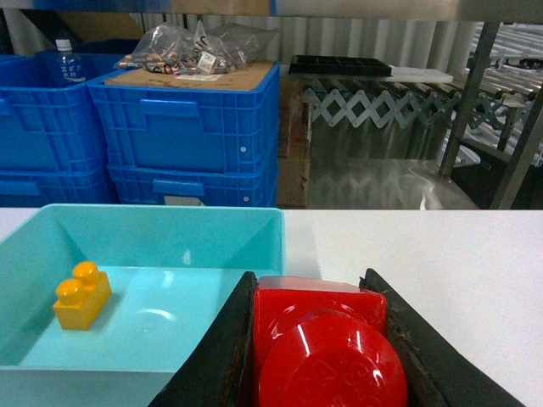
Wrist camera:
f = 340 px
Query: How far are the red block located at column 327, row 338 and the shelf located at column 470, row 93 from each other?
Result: The 3D distance between the red block located at column 327, row 338 and the shelf located at column 470, row 93 comes to 144.8 centimetres.
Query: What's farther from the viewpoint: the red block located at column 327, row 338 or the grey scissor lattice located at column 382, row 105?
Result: Ranking the red block located at column 327, row 338 and the grey scissor lattice located at column 382, row 105 by depth, the farther comes out as the grey scissor lattice.
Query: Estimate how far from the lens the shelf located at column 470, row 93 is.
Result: In this image, the depth of the shelf located at column 470, row 93 is roughly 124.3 centimetres.
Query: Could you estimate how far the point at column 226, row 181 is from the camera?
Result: In camera coordinates, the point at column 226, row 181 has a depth of 66.7 centimetres.
